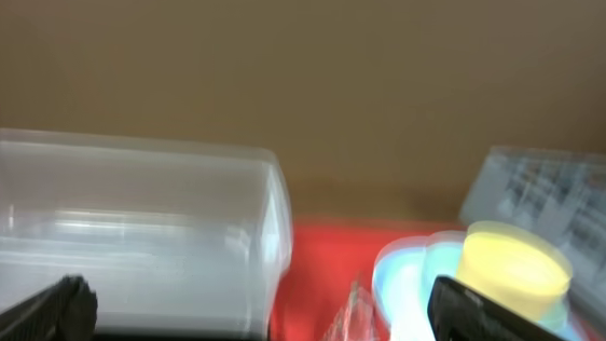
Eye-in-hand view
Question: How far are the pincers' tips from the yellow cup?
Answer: About 28.2 centimetres.

